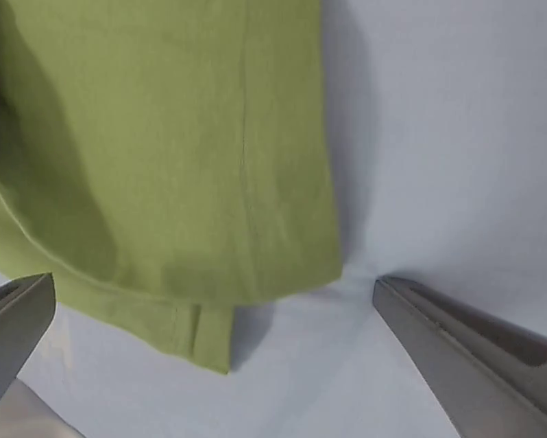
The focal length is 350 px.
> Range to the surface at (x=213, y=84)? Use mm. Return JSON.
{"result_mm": 92}
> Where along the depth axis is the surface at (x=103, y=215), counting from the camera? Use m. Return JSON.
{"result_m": 0.122}
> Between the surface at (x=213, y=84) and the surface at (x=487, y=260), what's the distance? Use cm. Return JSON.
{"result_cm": 8.1}
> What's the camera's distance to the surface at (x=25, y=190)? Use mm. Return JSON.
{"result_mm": 123}
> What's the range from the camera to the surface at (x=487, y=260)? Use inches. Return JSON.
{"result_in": 3.1}
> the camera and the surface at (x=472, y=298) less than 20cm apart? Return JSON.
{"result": true}
